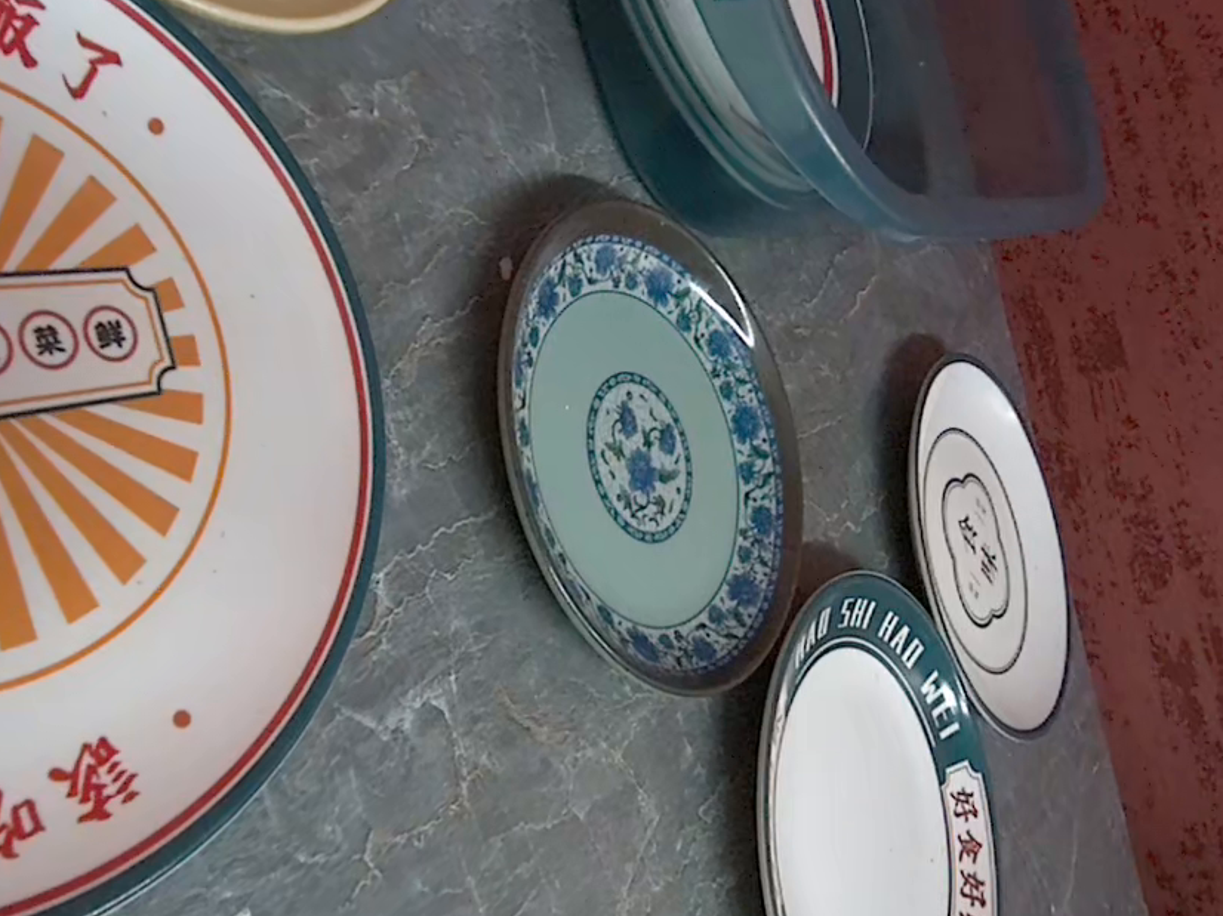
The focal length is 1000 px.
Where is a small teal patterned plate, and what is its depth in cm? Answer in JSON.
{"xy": [641, 395], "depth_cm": 34.1}
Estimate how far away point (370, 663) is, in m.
0.246
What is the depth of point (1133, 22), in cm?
64.9
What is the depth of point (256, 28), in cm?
23.8
